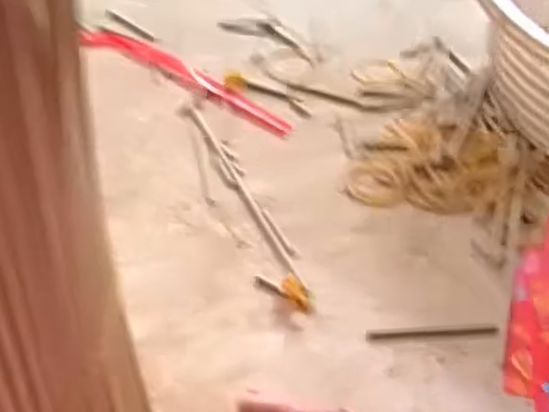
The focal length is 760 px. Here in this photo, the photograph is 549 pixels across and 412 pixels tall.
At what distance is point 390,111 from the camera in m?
0.575

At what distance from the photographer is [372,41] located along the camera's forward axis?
2.147ft

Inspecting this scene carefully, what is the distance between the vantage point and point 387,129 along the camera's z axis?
1.836 ft

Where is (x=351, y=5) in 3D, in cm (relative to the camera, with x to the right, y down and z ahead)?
(6.9, -17.9, 69.4)

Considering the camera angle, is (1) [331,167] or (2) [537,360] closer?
(2) [537,360]

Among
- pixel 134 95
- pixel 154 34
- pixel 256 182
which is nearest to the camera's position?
pixel 256 182

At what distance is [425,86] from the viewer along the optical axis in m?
0.599

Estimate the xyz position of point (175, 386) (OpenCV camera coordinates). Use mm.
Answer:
(-54, 99, 409)

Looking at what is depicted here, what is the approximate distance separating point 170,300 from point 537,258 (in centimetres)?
23.5

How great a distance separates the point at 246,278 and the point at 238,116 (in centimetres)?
15.5

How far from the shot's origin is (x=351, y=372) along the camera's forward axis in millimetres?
417

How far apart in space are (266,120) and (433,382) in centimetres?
24.5

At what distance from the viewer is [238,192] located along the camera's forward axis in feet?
1.693

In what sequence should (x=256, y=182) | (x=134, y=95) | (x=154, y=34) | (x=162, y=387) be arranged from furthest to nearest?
1. (x=154, y=34)
2. (x=134, y=95)
3. (x=256, y=182)
4. (x=162, y=387)

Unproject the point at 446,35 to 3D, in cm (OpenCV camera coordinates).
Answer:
(14.8, -14.4, 65.4)

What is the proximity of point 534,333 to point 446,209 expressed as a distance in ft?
0.351

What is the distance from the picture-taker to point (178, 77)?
60.3 centimetres

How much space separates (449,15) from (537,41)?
0.217 meters

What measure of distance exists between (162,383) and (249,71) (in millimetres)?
297

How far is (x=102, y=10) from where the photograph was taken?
25.79 inches

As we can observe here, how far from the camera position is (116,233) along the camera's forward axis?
18.97 inches

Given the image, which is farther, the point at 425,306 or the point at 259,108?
the point at 259,108

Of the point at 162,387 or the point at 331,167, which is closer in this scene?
the point at 162,387
